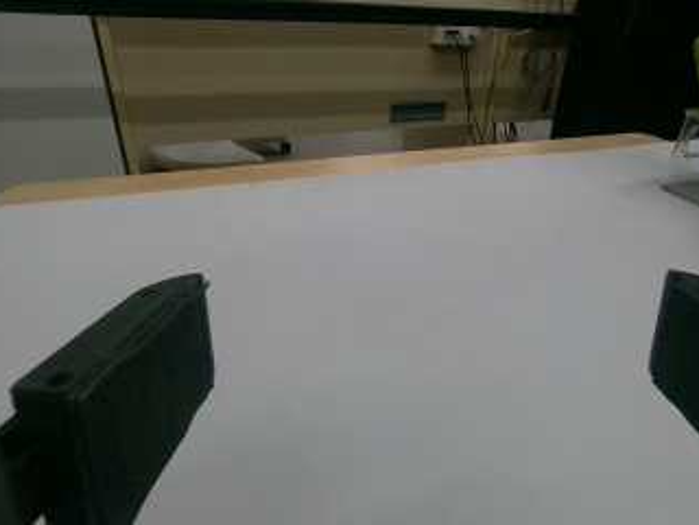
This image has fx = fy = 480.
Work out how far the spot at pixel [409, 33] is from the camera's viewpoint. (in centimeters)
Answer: 142.3
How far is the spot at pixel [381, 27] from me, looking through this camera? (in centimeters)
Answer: 138.5
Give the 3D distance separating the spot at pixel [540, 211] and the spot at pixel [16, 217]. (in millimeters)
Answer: 388
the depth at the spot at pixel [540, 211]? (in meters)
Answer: 0.380
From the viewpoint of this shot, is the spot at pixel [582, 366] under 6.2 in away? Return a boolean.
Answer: false
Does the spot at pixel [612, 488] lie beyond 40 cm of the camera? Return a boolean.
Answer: false
